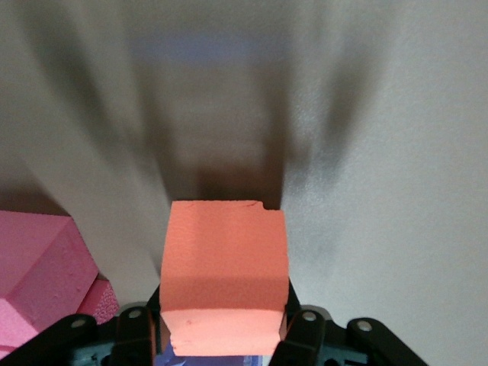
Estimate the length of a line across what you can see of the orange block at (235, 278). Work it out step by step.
True size ≈ 5.7 cm
Endpoints: (161, 278), (287, 278)
Apparent size = 287 - 161 = 126 px
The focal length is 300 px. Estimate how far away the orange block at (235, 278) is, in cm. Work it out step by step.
Depth = focal length × true size / apparent size = 300 × 5.7 / 126 = 13.6 cm
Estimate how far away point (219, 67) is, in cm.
12.2
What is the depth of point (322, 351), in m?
0.098
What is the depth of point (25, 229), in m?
0.182
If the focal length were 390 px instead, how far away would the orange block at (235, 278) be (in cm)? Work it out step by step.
Depth = focal length × true size / apparent size = 390 × 5.7 / 126 = 17.6 cm
